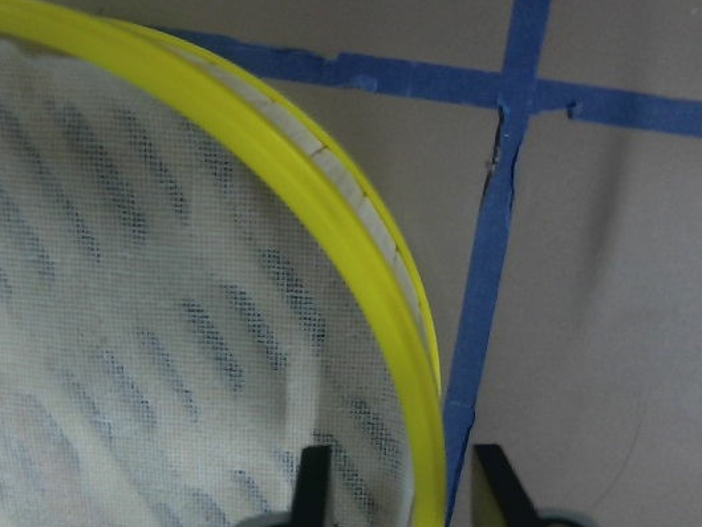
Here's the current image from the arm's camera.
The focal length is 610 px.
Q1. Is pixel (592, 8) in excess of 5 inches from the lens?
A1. yes

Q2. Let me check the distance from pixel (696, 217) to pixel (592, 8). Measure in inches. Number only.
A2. 2.6

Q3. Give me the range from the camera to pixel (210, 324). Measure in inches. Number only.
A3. 6.6

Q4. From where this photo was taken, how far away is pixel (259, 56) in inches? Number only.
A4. 6.8

